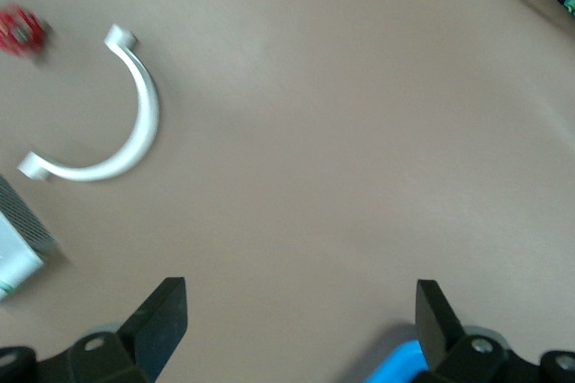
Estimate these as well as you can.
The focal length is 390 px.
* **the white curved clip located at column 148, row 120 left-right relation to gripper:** Left
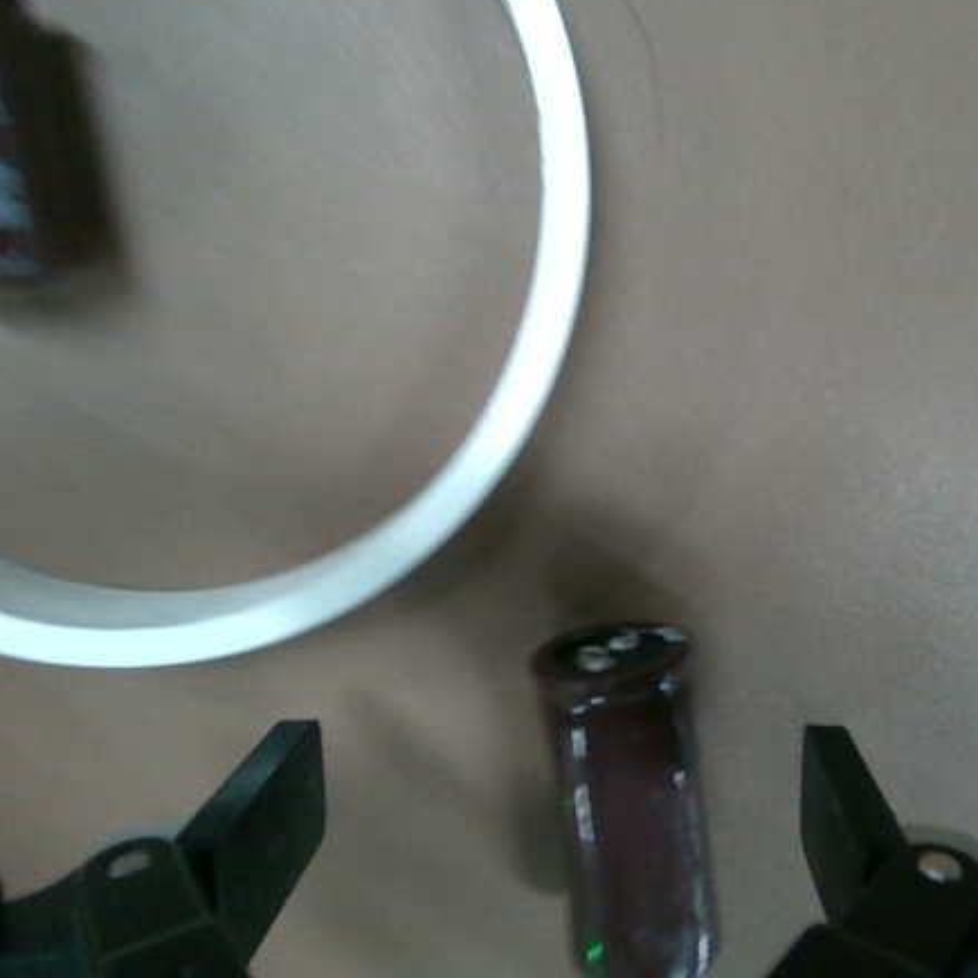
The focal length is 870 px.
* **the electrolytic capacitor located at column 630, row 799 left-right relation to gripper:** Right
